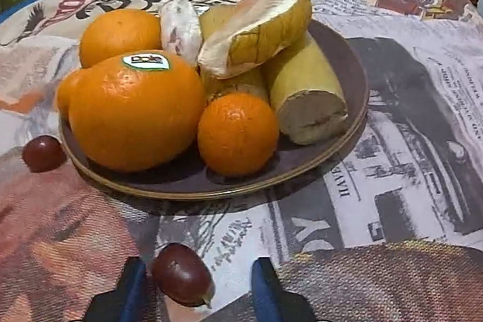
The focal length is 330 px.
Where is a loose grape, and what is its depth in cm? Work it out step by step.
Location: (182, 274)
Edges: (158, 253), (210, 302)
Apparent size = sqrt((210 - 158)^2 + (302 - 253)^2) = 71 px
Actual size: about 2.7 cm
Distance = focal length * actual size / apparent size = 330 * 2.7 / 71 = 12.5 cm
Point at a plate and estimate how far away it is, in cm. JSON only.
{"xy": [354, 70], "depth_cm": 17.1}
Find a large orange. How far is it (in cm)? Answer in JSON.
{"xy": [134, 112], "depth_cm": 12.9}
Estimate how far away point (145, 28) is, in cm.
18.7
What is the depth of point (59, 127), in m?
0.189
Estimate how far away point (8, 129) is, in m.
0.207
